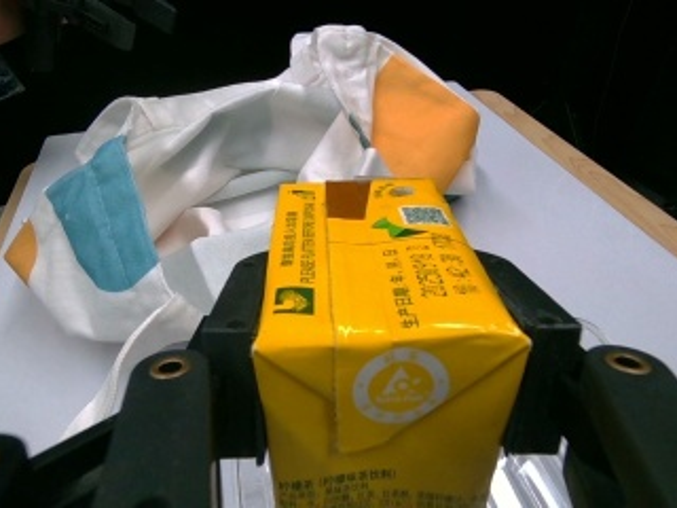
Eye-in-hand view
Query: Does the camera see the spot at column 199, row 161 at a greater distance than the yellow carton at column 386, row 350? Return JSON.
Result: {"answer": true}
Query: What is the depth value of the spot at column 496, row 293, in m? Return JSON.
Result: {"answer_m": 0.079}
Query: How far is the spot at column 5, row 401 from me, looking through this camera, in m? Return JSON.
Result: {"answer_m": 0.267}
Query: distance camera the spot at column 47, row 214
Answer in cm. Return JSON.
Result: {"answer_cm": 26.7}
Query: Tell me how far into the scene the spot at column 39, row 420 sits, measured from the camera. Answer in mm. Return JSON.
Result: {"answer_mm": 258}
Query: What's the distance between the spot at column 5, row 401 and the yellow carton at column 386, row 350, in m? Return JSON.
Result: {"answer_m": 0.295}
